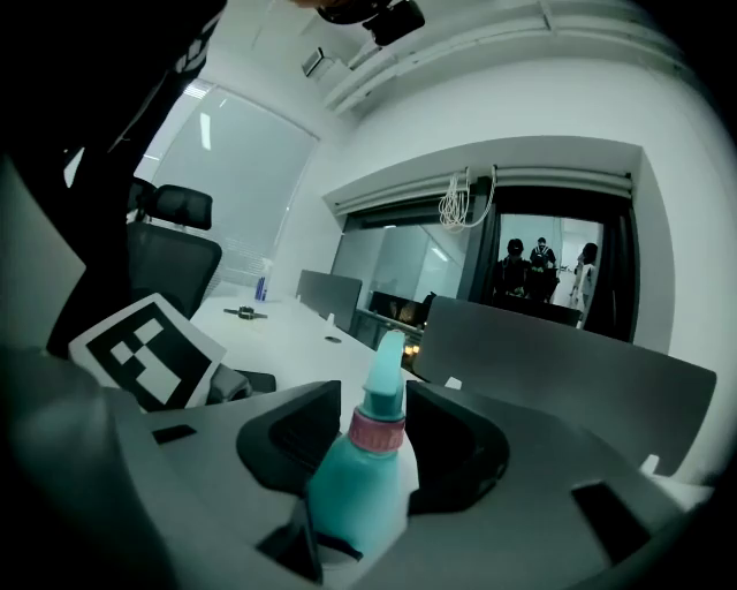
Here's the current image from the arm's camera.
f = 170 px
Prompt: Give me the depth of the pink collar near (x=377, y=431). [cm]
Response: It's about 7.2 centimeters away.

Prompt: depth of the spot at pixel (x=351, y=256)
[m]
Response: I'd estimate 1.753 meters.

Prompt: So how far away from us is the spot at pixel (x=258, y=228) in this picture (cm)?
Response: The spot at pixel (x=258, y=228) sits about 129.3 centimeters away.

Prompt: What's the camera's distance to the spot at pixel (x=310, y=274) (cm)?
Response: About 116.9 centimeters from the camera.

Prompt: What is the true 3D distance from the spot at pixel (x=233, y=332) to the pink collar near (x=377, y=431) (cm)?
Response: I get 52.6 centimeters.

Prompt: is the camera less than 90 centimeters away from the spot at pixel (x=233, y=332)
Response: Yes.

